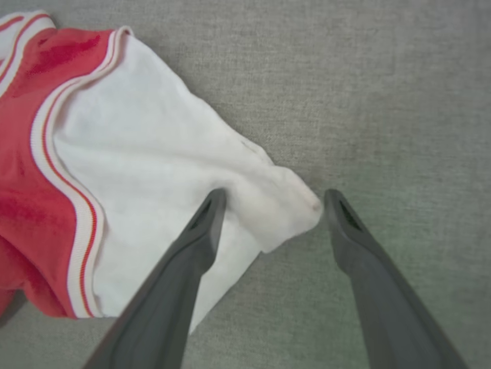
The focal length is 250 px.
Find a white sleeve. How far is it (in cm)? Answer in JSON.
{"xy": [150, 149], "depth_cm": 12.1}
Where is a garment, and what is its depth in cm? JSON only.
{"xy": [90, 152], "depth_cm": 12.2}
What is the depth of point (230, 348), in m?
0.126
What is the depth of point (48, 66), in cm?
13.5
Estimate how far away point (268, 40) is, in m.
0.123
